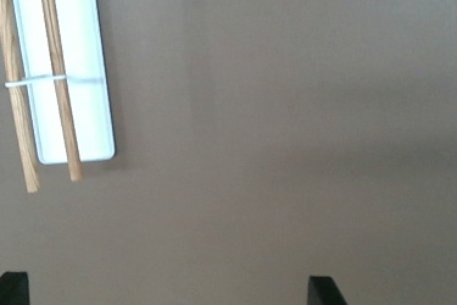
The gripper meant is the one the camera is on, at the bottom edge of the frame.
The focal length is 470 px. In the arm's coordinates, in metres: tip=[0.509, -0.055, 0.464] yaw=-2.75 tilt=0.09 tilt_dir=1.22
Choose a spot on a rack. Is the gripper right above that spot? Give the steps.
Rack: pixel (55, 77)
Going straight down, the gripper lands at: (211, 118)
Offset right in the image ≈ -0.169 m
Offset up in the image ≈ 0.061 m
Image right, in the arm's axes = (cos(yaw), sin(yaw)) = (cos(-2.75), sin(-2.75)) = (-0.924, -0.382)
Image up, in the arm's axes = (-sin(yaw), cos(yaw)) = (0.382, -0.924)
Move = offset right × image right + offset up × image up = -0.169 × (-0.924, -0.382) + 0.061 × (0.382, -0.924) = (0.179, 0.008) m
New position = tip + move = (0.509, -0.055) + (0.179, 0.008) = (0.688, -0.047) m
Length of the move = √(0.179² + 0.008²) = 0.179 m
Lined up (within 0.02 m)? 0.179 ≥ 0.02, so no
